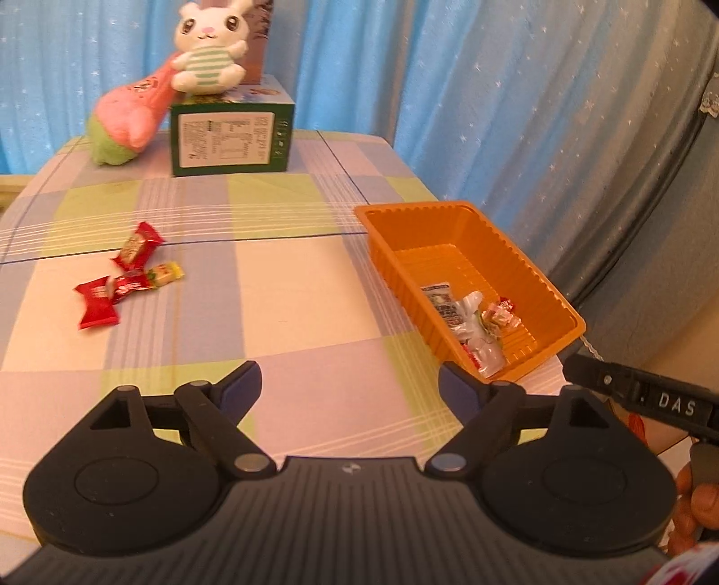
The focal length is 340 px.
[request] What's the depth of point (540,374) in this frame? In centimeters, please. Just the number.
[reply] 36.9
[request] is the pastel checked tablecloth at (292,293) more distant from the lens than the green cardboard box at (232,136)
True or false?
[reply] false
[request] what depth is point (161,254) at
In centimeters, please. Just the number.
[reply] 37.1
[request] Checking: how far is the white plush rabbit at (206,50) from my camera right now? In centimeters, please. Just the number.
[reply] 39.2
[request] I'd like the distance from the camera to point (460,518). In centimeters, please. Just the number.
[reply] 4.4
